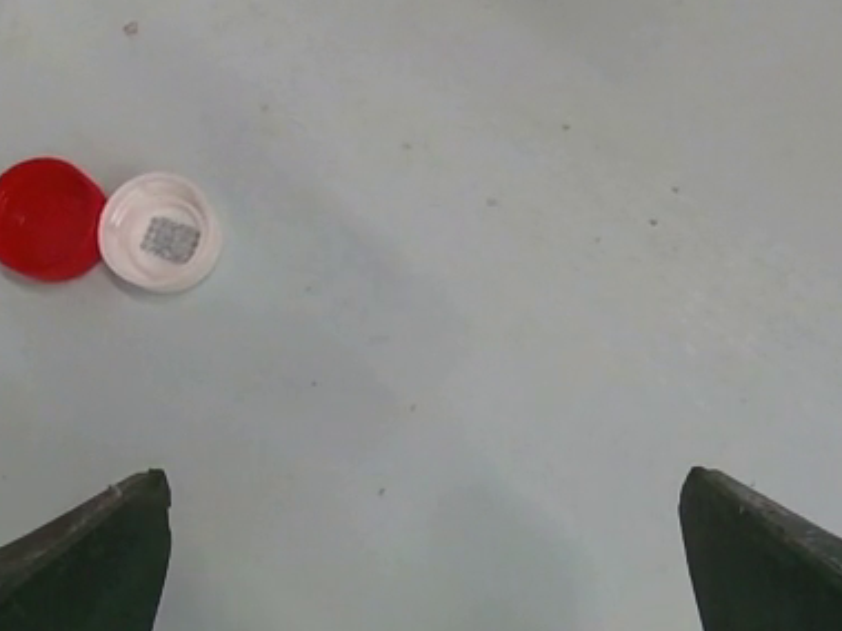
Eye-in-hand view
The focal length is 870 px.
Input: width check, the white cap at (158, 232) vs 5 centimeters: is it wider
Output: no
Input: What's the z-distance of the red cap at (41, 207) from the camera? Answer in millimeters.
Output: Depth: 231 millimeters.
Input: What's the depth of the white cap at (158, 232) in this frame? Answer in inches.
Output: The white cap at (158, 232) sits about 9.2 inches away.
